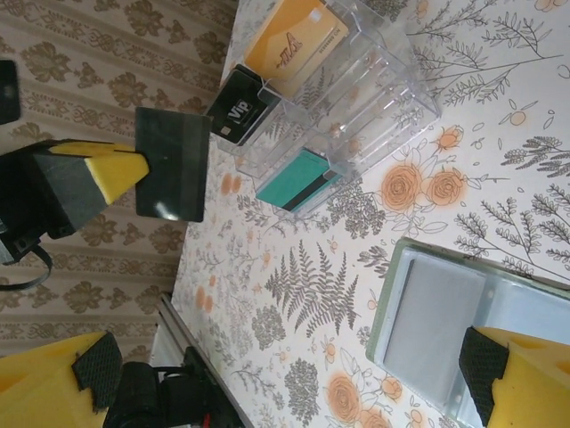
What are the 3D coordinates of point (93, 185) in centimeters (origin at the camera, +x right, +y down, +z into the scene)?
(-13.3, -2.0, 23.5)

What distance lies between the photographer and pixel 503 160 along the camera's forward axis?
23.1cm

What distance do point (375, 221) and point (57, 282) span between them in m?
0.65

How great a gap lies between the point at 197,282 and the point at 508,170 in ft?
1.75

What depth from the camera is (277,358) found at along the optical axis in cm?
39.8

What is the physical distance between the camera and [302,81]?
31.9 centimetres

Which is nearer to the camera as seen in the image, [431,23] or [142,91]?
[431,23]

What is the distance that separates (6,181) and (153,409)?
342 millimetres

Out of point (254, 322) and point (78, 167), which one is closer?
point (78, 167)

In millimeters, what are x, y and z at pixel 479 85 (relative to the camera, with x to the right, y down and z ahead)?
(141, -94, 253)

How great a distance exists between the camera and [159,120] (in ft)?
0.82

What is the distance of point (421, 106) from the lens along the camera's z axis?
290 mm

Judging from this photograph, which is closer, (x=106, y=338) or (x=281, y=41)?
(x=106, y=338)

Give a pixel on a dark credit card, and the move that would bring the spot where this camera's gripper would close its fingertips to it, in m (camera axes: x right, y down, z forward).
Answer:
(173, 164), offset (-0.086, -0.072, 0.164)

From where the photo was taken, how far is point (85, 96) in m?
0.64

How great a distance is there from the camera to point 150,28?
0.68m

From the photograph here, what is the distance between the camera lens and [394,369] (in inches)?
10.46

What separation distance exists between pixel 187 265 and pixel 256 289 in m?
0.28

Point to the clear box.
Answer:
(356, 81)
